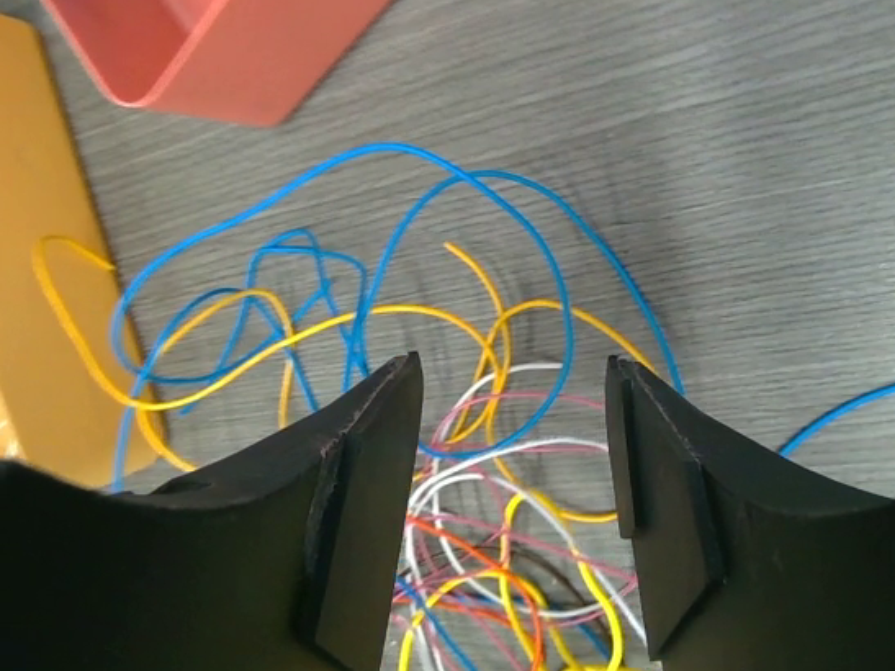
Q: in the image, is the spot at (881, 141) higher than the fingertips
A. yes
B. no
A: A
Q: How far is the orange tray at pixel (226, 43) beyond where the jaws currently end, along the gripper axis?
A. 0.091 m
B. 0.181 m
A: A
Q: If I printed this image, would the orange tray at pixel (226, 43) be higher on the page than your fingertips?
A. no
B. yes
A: B
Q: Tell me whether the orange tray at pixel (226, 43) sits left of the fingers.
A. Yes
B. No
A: A
